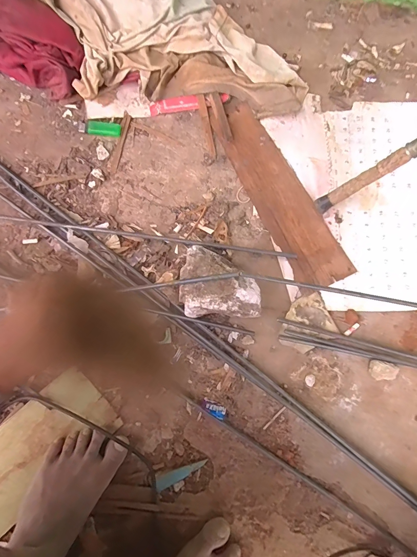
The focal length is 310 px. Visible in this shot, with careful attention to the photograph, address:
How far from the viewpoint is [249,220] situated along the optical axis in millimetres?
582

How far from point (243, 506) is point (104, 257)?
1.513ft

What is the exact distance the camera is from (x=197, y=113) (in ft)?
2.070

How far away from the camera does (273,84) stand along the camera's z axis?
1.988ft

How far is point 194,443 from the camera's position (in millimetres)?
501

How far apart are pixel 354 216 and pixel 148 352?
0.454 m

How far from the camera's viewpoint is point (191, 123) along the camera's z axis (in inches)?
24.89

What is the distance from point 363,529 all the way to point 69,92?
92.1 centimetres

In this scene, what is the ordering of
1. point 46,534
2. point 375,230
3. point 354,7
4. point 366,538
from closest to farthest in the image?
point 46,534 < point 366,538 < point 375,230 < point 354,7

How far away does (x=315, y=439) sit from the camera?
501 millimetres

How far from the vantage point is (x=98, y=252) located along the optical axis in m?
0.546

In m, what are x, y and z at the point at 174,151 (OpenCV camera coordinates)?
(-0.067, -0.251, 0.613)

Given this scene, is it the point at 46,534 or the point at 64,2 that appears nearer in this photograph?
the point at 46,534

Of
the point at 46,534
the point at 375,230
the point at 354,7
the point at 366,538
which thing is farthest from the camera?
the point at 354,7

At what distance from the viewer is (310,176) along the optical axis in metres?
0.599

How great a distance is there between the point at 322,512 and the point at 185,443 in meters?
0.236

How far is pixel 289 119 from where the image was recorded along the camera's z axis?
2.041ft

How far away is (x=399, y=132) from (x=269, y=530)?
0.755 metres

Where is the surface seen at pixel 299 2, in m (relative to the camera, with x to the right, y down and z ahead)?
(0.203, -0.615, 0.690)

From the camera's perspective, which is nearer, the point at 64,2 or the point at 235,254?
the point at 235,254

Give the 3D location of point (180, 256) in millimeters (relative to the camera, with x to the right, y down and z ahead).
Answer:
(-52, -40, 564)

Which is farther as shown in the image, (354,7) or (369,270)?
(354,7)

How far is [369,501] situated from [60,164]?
30.96 inches
